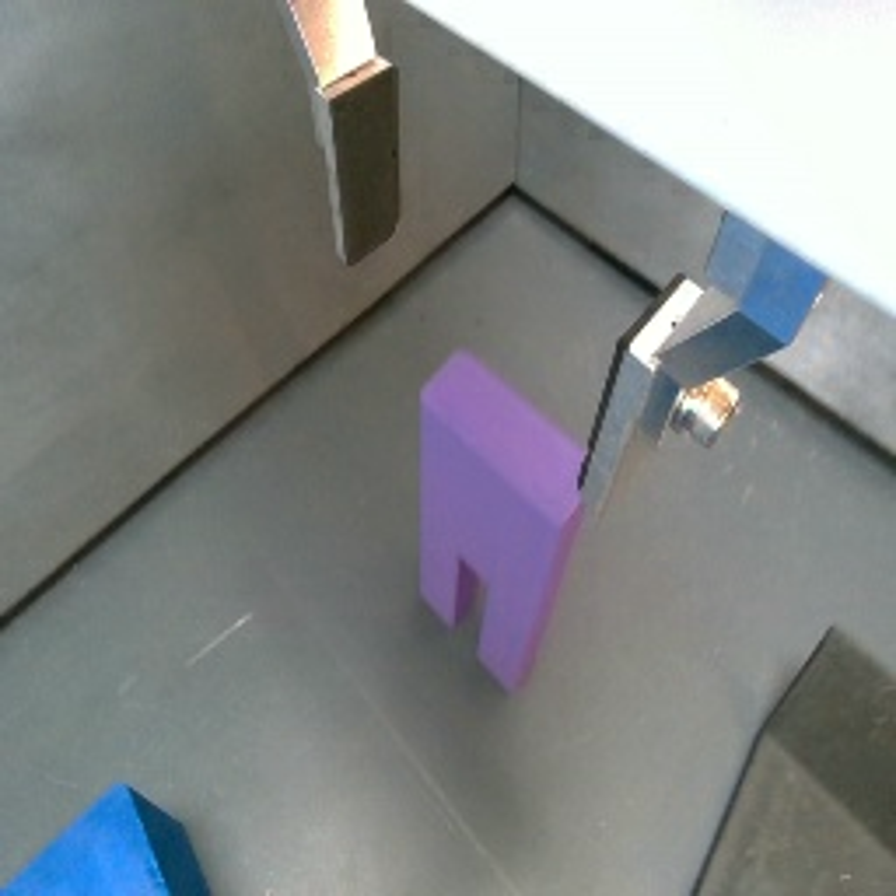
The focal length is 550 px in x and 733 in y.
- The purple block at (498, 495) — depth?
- 6.3 in
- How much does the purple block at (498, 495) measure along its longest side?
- 4.1 in
